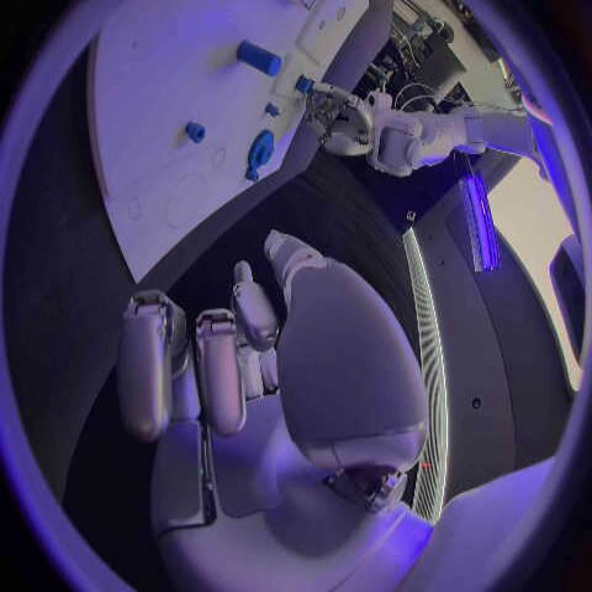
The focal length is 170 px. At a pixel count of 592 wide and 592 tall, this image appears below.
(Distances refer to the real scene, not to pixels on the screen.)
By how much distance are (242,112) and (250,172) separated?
11.2 centimetres

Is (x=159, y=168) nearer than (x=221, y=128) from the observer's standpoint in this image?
Yes

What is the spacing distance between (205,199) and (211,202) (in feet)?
0.068

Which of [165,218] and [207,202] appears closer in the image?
[165,218]

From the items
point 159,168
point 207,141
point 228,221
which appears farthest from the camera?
point 228,221

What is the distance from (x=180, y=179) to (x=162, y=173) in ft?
0.099

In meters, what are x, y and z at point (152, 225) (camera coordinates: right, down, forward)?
(-0.147, -0.060, 0.134)

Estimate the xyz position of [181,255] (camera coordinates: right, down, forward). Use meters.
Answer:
(-0.185, -0.055, 0.245)

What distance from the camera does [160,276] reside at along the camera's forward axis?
0.698ft

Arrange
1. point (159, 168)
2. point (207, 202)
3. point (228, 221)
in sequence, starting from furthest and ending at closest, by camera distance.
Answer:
1. point (228, 221)
2. point (207, 202)
3. point (159, 168)

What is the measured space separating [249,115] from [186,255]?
0.209 metres

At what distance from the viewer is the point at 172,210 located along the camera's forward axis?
0.500 feet

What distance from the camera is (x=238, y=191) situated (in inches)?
11.22

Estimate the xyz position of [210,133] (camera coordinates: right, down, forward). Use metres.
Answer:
(-0.084, -0.135, 0.130)

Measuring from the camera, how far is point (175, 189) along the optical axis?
0.138 metres

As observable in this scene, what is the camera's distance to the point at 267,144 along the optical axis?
0.231 m

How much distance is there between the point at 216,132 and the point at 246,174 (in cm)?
12.9

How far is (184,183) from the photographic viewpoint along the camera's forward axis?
0.146 meters

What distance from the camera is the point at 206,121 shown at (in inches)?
4.49

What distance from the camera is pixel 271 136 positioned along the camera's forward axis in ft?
0.759

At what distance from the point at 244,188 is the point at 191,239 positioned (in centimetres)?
13.3

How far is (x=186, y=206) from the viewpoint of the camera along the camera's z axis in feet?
0.574
